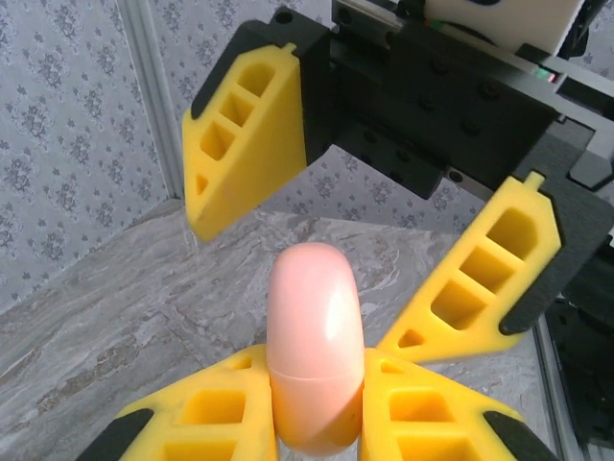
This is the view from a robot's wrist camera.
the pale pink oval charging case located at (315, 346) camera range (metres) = 0.070
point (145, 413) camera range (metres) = 0.063
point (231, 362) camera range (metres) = 0.080
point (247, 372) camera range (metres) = 0.076
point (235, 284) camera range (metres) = 0.573
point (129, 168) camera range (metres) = 0.778
